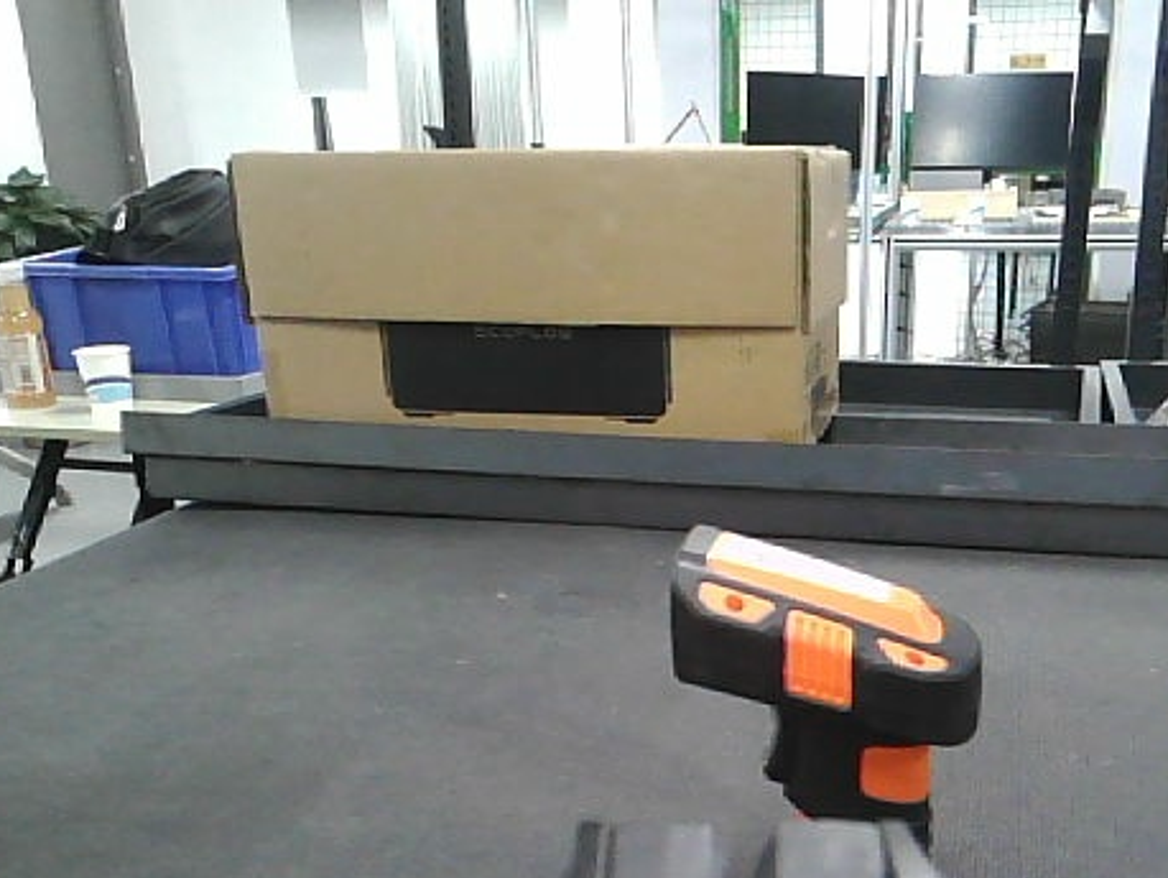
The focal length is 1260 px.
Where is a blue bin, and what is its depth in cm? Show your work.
Position in the image: (177, 317)
Endpoints: (140, 372), (145, 267)
Size in the image = √((145 - 140)² + (372 - 267)²) = 105 px
Real size ≈ 15.2 cm
Depth = focal length × real size / size in the image = 1260 × 15.2 / 105 = 182.4 cm
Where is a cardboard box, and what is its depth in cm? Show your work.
Position in the image: (580, 292)
Endpoints: (247, 276), (843, 296)
Size in the image = √((843 - 247)² + (296 - 276)²) = 596 px
Real size ≈ 49.8 cm
Depth = focal length × real size / size in the image = 1260 × 49.8 / 596 = 105.3 cm
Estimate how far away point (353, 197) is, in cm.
102.0
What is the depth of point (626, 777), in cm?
64.3
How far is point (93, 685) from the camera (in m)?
0.763
